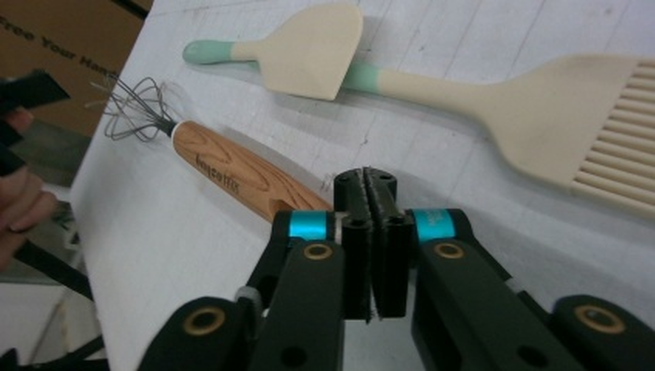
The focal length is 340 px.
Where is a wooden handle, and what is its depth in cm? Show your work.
Position in the image: (241, 173)
Edge pixels: (235, 195), (260, 158)
Size in the image = sqrt((260 - 235)^2 + (195 - 158)^2) = 45 px
Actual size: about 1.8 cm
Depth = focal length * actual size / size in the image = 340 * 1.8 / 45 = 13.6 cm
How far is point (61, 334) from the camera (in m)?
2.383
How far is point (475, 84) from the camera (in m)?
0.099
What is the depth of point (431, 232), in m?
0.073
